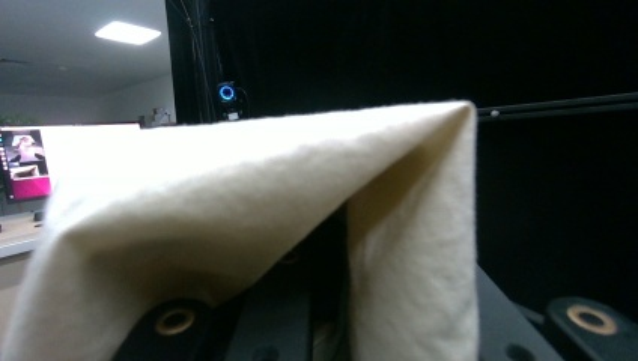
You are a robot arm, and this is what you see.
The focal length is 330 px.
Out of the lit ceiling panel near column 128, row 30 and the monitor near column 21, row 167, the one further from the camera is the lit ceiling panel.
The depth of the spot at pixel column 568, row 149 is 85 cm.
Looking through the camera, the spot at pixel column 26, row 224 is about 143 cm away.
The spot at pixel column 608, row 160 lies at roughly 81 cm from the camera.
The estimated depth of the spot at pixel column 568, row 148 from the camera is 85 cm.
